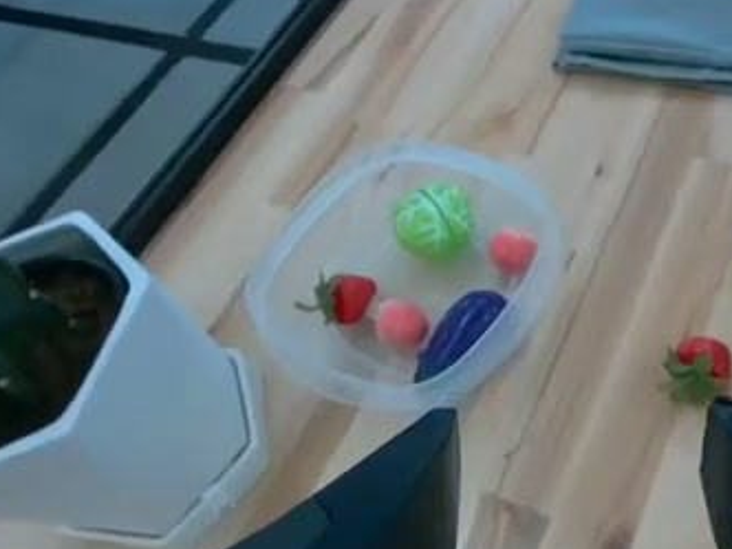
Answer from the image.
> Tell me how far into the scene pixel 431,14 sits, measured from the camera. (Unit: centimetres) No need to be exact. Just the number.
64
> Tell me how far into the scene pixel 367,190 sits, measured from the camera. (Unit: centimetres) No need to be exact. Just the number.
52
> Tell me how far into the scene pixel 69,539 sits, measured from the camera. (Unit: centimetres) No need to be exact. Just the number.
45
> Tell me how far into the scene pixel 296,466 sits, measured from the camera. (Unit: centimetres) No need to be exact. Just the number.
43
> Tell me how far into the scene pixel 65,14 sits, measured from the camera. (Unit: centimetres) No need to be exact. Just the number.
276
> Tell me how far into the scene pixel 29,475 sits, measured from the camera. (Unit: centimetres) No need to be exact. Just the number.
33
